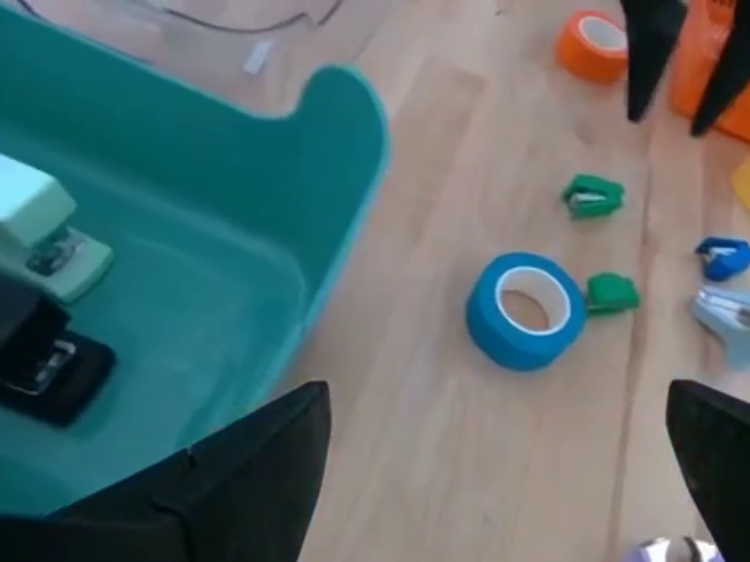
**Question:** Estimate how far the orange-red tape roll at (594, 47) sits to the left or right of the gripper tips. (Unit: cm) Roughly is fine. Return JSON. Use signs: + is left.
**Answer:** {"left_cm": -11}

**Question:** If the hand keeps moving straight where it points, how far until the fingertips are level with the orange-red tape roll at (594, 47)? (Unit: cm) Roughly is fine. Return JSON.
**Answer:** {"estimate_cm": 37}

